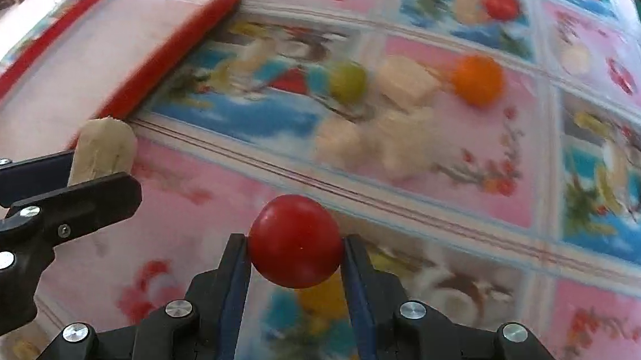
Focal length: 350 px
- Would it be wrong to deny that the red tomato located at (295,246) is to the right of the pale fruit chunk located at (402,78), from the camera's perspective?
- No.
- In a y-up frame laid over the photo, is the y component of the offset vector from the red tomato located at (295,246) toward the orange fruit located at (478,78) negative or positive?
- Positive.
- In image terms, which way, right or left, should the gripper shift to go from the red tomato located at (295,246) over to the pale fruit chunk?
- Right.
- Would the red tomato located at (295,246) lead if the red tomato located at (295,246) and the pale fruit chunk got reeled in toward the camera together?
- Yes.
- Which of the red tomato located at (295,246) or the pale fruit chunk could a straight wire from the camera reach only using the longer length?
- The pale fruit chunk.
